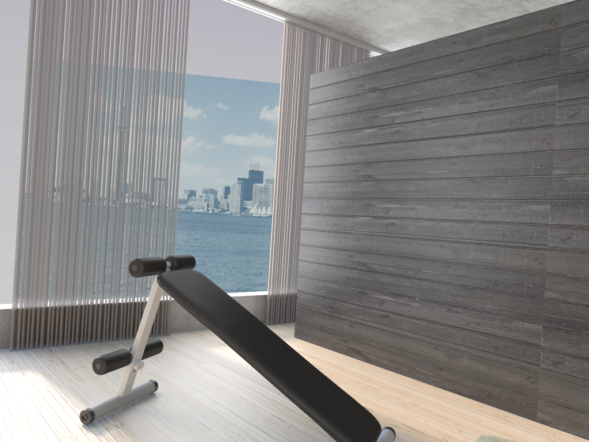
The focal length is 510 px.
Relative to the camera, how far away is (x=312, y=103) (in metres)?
4.11

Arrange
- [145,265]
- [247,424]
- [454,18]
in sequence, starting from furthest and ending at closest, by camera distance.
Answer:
[454,18] → [247,424] → [145,265]

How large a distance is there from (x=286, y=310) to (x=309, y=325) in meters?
0.70

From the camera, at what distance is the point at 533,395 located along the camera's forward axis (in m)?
2.63

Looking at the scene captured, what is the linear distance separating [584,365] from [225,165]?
31.4m

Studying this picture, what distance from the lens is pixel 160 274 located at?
224 cm

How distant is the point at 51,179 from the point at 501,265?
286 centimetres

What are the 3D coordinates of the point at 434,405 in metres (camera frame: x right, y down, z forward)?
(0.76, 1.00, 2.77)

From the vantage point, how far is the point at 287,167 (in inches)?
182

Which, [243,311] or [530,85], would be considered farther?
[530,85]

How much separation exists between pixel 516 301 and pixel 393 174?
1143mm

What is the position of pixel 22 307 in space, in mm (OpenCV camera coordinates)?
(-1777, 565, 3327)

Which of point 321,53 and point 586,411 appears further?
point 321,53

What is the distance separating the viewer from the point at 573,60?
8.37 feet

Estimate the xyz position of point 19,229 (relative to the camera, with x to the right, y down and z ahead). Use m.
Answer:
(-1.77, 0.05, 3.28)

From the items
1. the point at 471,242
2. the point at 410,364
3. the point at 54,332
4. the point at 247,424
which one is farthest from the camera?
the point at 54,332

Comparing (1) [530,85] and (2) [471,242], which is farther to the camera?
(2) [471,242]

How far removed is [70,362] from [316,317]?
1.76 m

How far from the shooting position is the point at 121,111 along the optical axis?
12.0ft

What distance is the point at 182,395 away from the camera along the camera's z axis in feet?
8.81

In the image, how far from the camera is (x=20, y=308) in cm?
330

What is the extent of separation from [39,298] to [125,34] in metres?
1.93

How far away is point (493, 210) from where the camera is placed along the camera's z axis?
285 centimetres
